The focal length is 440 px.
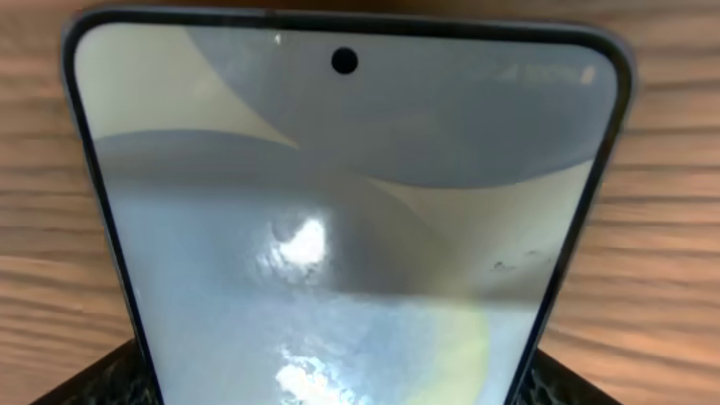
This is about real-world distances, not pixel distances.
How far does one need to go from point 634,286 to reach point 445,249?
2.62 inches

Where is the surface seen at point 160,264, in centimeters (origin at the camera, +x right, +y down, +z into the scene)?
(-3.3, 1.0, 7.1)

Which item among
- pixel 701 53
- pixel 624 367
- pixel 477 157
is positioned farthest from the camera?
pixel 624 367

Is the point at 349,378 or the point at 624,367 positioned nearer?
the point at 349,378

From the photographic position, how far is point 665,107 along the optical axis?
0.087 metres

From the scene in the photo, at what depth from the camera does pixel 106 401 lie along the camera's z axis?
0.223ft

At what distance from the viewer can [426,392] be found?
0.278 feet

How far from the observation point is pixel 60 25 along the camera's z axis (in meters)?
0.084

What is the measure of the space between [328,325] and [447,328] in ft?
0.068

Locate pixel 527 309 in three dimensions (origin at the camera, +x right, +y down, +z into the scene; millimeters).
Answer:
(28, 18, 75)

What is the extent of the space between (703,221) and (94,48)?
0.120 m

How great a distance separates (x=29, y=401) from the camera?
0.142 m

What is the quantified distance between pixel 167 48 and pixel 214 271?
0.115 feet

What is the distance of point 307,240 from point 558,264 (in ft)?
0.130

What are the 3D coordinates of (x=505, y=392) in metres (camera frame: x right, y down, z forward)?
(0.028, 0.037, 0.085)

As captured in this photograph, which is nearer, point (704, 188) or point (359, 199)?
point (359, 199)

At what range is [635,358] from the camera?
118mm

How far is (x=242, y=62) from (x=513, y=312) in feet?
0.190

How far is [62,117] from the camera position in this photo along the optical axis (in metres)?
0.093

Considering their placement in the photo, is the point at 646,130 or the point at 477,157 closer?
the point at 477,157

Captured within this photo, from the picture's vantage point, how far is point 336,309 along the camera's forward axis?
7.5cm

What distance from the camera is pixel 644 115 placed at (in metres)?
0.088

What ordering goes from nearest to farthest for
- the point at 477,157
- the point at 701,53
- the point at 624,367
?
the point at 477,157, the point at 701,53, the point at 624,367
